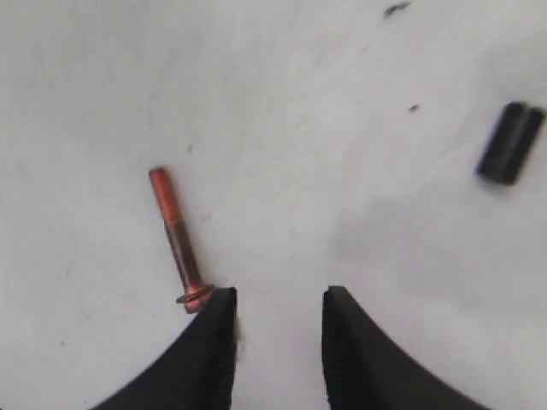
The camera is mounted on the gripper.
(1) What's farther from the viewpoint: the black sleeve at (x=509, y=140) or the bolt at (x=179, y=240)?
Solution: The bolt sits farther back.
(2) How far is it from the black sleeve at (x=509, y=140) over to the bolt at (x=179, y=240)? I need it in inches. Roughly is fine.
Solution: My estimate is 6 in.
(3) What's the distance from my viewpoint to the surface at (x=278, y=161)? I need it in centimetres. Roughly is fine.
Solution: Close to 20 cm.
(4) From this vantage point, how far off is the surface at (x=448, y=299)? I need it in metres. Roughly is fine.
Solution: Looks like 0.21 m.
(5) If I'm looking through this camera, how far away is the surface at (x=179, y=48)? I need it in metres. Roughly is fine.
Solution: Close to 0.20 m.
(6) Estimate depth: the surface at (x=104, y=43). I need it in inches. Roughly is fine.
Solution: 8 in or so.
